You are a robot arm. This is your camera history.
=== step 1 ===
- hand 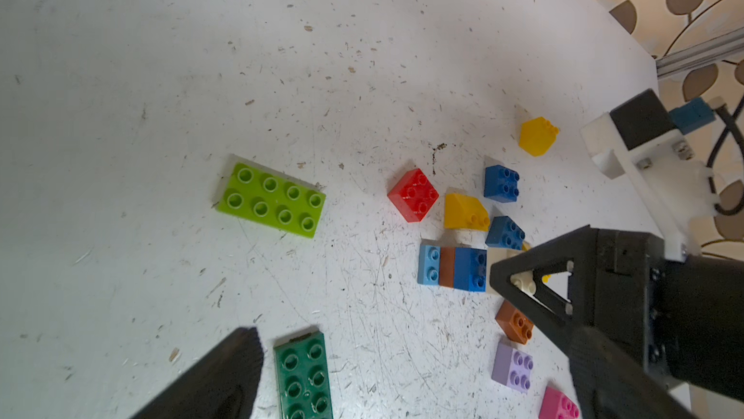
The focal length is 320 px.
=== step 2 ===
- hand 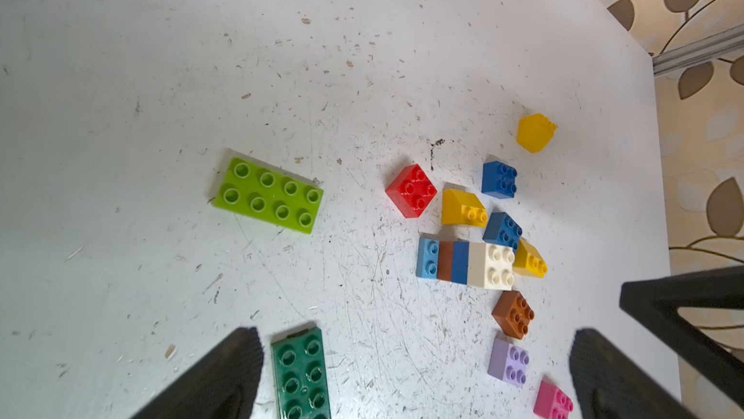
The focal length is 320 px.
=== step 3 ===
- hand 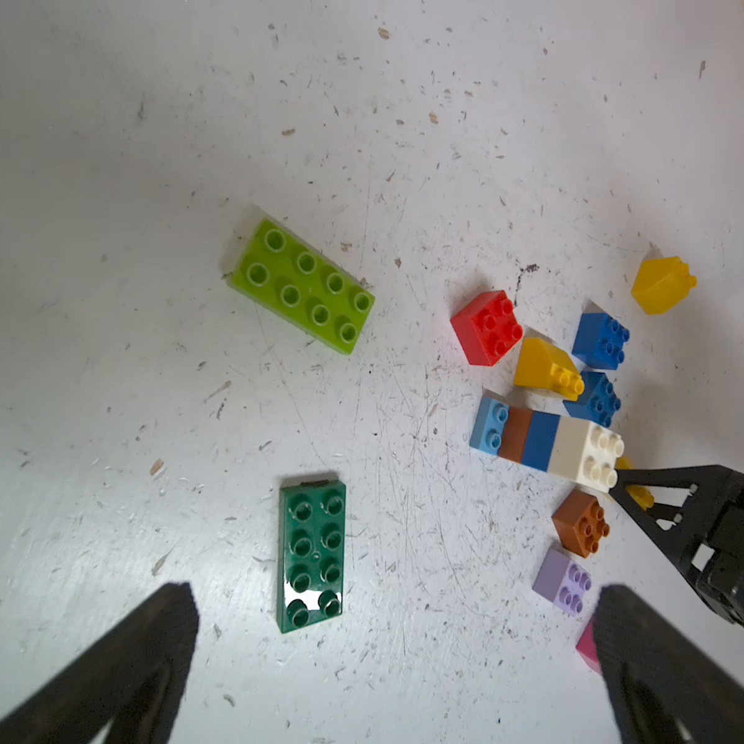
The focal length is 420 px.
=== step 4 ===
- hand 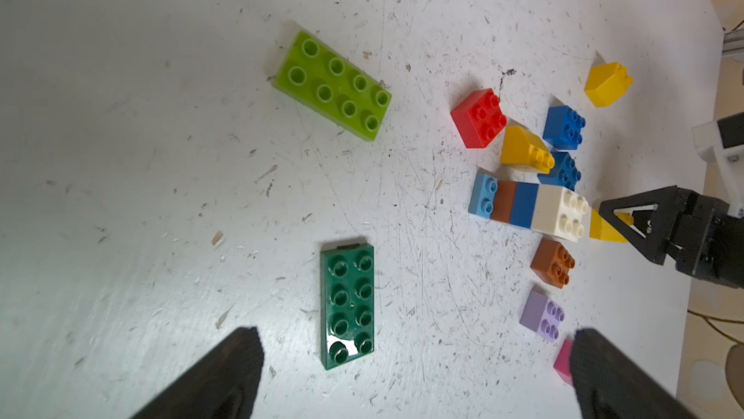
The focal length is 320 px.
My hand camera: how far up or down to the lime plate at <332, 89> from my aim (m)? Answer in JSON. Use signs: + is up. {"up_m": 0.041}
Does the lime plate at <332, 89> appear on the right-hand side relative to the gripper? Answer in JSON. {"result": false}
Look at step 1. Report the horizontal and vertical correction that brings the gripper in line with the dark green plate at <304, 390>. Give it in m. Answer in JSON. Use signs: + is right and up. {"right_m": -0.073, "up_m": -0.130}
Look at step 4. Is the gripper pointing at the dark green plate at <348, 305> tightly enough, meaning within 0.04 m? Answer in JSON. {"result": false}
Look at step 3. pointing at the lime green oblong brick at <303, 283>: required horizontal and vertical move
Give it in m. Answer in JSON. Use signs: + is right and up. {"right_m": -0.043, "up_m": 0.036}
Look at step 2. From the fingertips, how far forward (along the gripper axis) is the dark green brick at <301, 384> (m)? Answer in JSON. {"result_m": 0.064}
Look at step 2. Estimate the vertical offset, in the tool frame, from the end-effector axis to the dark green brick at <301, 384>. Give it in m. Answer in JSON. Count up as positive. {"up_m": -0.126}
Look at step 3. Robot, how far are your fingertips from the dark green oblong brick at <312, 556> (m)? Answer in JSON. {"result_m": 0.118}
